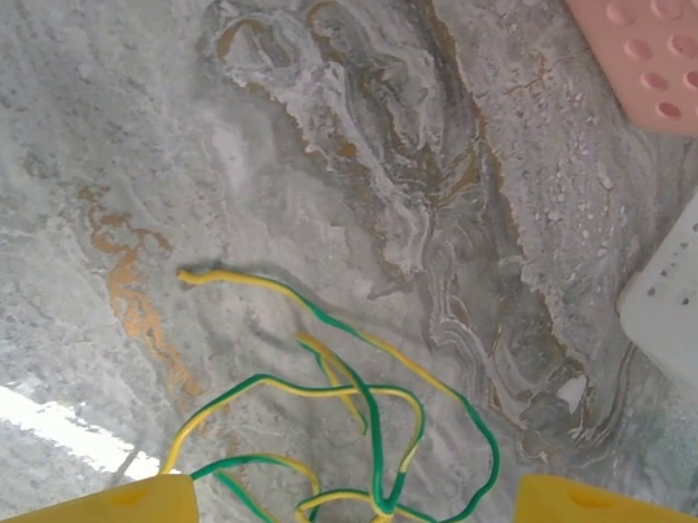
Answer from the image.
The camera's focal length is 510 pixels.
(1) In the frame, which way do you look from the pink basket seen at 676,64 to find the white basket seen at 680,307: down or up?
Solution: down
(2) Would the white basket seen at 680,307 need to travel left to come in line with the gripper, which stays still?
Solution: yes
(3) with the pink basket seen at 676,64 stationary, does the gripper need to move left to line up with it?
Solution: no
